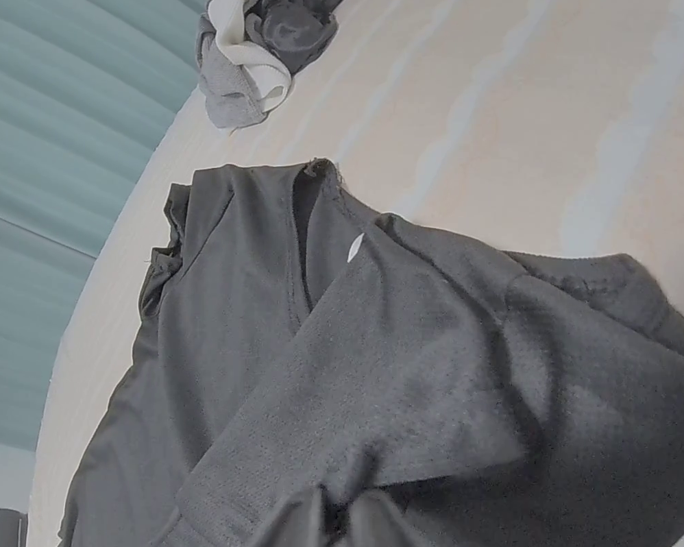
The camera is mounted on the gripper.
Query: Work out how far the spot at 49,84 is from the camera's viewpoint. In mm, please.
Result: Looks like 1105 mm.
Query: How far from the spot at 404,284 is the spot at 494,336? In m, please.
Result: They're about 0.036 m apart.
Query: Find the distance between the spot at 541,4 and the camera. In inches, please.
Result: 5.8 in, roughly.
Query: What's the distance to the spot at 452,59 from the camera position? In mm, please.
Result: Estimated at 180 mm.
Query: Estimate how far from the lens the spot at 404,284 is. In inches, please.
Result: Looks like 4.6 in.
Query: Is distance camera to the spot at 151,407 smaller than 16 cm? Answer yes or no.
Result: no
